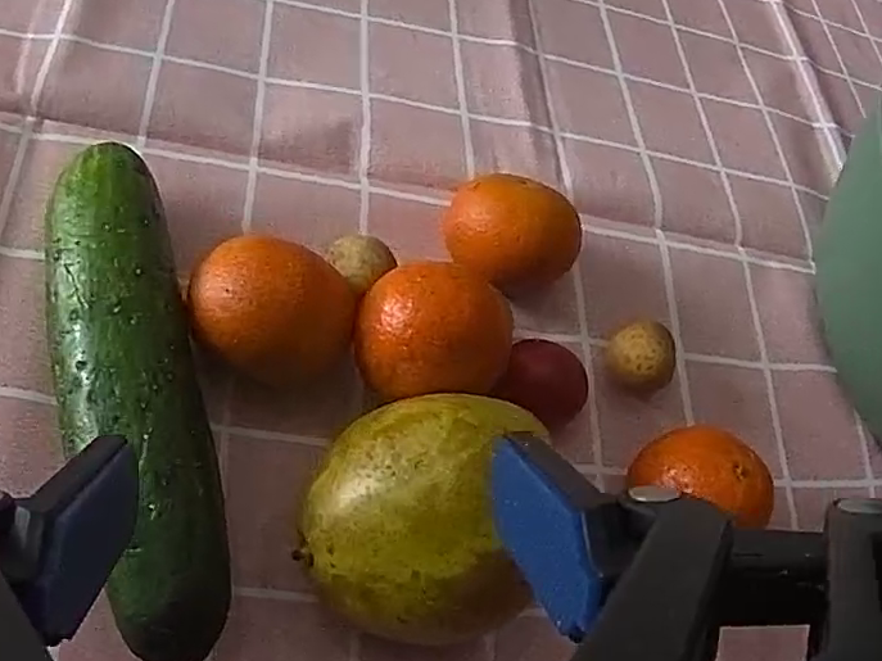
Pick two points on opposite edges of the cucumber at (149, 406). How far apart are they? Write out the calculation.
Actual span ≈ 3.6 cm
Edge pixels: (61, 426), (200, 396)
Apparent span = √((200 - 61)² + (426 - 396)²) = 142 px
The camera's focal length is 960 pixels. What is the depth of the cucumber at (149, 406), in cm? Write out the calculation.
Distance from the camera = focal length × actual span / apparent span = 960 × 3.6 / 142 = 24.3 cm
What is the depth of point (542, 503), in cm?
11.8
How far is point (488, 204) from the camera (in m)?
0.291
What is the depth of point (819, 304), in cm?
32.1
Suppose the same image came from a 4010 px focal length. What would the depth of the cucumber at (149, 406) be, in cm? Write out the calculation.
Distance from the camera = focal length × actual span / apparent span = 4010 × 3.6 / 142 = 101.7 cm
